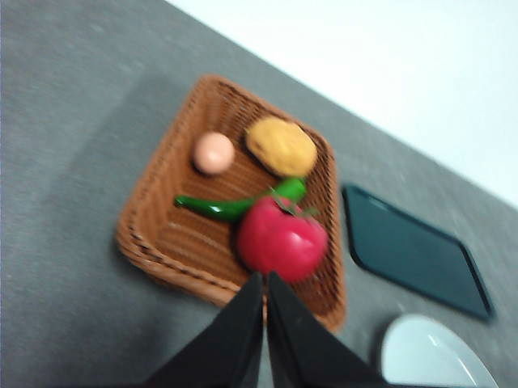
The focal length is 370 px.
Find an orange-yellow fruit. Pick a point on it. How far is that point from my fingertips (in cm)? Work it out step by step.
Where the fingertips would meet: at (267, 282), depth ≈ 12.3 cm
Orange-yellow fruit: at (280, 146), depth ≈ 42.3 cm
Forward = object depth - fingertip depth = 42.3 - 12.3 = 30.0 cm
Right of the fingertips ≈ 1.7 cm
Down from the fingertips ≈ -8.5 cm
Straight-line distance = √(forward² + right² + down²) = √(30.0² + 1.7² + (-8.5)²) = 31.2 cm
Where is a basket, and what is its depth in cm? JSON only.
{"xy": [171, 234], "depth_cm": 33.2}
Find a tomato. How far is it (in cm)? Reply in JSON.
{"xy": [280, 241], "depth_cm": 30.2}
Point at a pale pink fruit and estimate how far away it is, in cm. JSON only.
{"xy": [214, 151], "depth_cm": 37.7}
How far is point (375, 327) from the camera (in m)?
0.407
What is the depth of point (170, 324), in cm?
28.9
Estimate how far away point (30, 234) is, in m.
0.277
